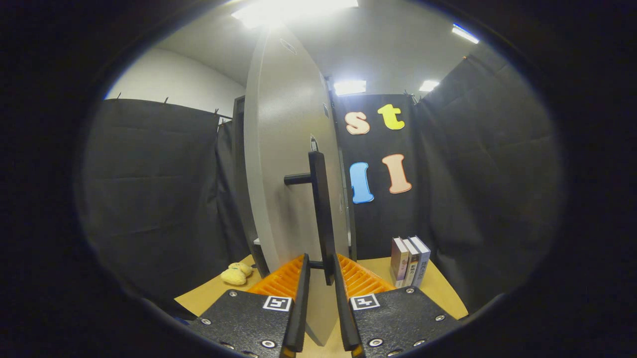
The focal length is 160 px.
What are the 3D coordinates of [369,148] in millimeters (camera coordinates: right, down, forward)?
(322, -294, 1069)

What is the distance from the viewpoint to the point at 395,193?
3.323 ft

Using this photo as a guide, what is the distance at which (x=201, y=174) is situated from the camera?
102.7cm

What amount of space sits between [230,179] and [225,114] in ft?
3.210

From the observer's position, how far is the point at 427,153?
3.159ft

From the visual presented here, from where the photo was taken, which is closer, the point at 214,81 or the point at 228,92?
the point at 214,81

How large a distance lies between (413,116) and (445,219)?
900 millimetres

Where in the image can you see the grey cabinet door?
(283, 164)

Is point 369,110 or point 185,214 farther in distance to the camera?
point 369,110

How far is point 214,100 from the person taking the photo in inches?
50.18

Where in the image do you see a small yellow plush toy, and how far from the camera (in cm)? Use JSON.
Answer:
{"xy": [237, 273], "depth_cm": 61.3}

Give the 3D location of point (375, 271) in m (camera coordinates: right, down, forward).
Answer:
(0.267, 0.495, 0.684)

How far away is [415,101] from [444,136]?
506mm

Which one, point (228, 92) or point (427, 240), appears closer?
point (427, 240)

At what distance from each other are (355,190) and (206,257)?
4.100 feet

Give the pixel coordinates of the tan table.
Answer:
(440, 293)

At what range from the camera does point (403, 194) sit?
1001mm

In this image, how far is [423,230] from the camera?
3.126 ft

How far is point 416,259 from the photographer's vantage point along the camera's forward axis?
42.7 cm

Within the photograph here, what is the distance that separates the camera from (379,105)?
1.079m
